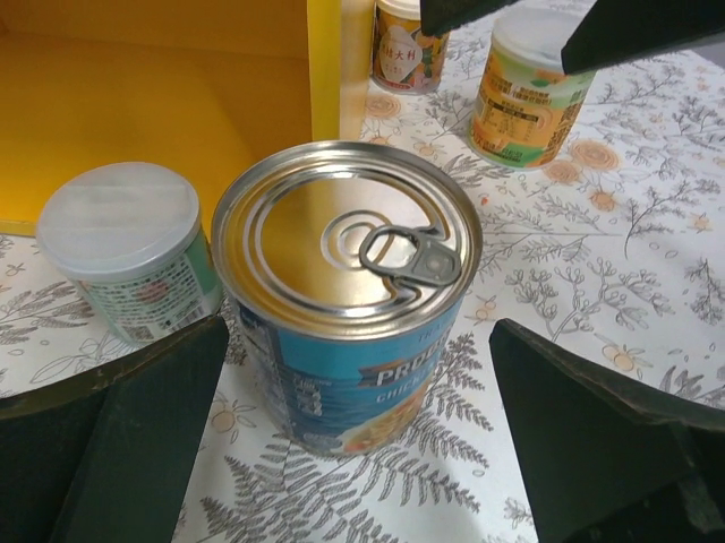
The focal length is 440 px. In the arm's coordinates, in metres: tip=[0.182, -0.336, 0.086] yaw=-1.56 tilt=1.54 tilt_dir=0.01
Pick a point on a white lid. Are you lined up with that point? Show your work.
White lid: pixel (117, 220)
Spot straight below the gripper: (353, 332)
Offset right in the picture ≈ -0.103 m
Offset up in the picture ≈ 0.060 m
Picture right, in the arm's axes = (cos(yaw), sin(yaw)) = (cos(-1.56), sin(-1.56)) = (0.011, -1.000)
Picture up, in the arm's axes = (-sin(yaw), cos(yaw)) = (1.000, 0.011)
Move = offset right · picture right + offset up · picture up = -0.103 · (0.011, -1.000) + 0.060 · (1.000, 0.011) = (0.059, 0.104) m
Target = tip + move = (0.182, -0.336) + (0.059, 0.104) = (0.241, -0.232) m
Distance to move = √(0.059² + 0.104²) = 0.120 m
Lined up (within 0.02 m)? 0.120 ≥ 0.02, so no
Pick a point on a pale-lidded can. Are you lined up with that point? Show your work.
Pale-lidded can: pixel (529, 102)
Spot straight below the gripper: (353, 332)
Offset right in the picture ≈ 0.116 m
Offset up in the picture ≈ 0.196 m
Picture right, in the arm's axes = (cos(yaw), sin(yaw)) = (cos(-1.56), sin(-1.56)) = (0.011, -1.000)
Picture up, in the arm's axes = (-sin(yaw), cos(yaw)) = (1.000, 0.011)
Move = offset right · picture right + offset up · picture up = 0.116 · (0.011, -1.000) + 0.196 · (1.000, 0.011) = (0.197, -0.114) m
Target = tip + move = (0.182, -0.336) + (0.197, -0.114) = (0.379, -0.450) m
Distance to move = √(0.197² + (-0.114)²) = 0.228 m
Lined up (within 0.02 m)? 0.228 ≥ 0.02, so no
